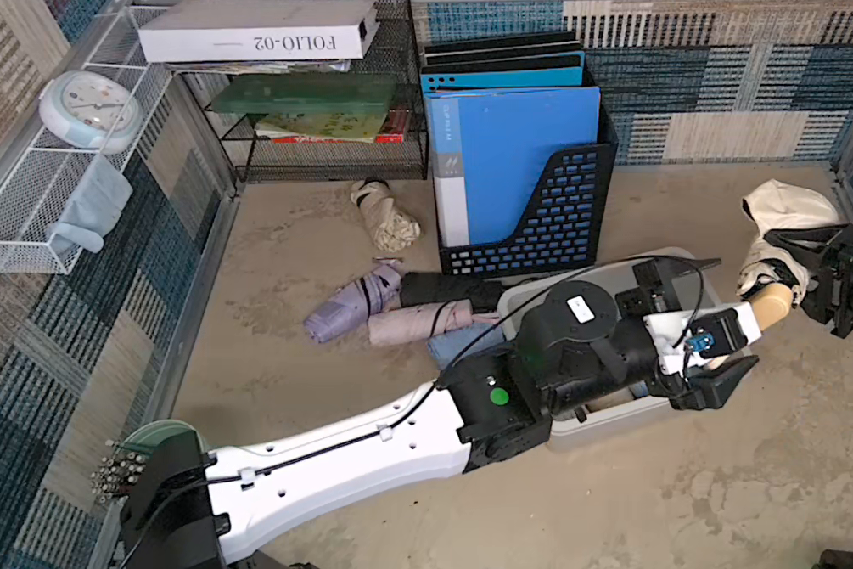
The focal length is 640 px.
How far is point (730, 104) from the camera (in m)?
1.17
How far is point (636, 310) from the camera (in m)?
0.58
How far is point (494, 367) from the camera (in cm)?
53.6
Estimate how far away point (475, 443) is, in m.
0.48
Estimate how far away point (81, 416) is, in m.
0.84
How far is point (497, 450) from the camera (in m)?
0.50
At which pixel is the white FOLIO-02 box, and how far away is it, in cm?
(348, 26), 80.6 cm
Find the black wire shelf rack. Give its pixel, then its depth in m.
(364, 118), 1.040 m
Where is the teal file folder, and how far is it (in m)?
(564, 69), 0.956 m
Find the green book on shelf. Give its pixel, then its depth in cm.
(259, 94), 99.4 cm
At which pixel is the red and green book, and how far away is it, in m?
(391, 127), 1.035 m
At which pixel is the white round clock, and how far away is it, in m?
(97, 113), 0.766 m
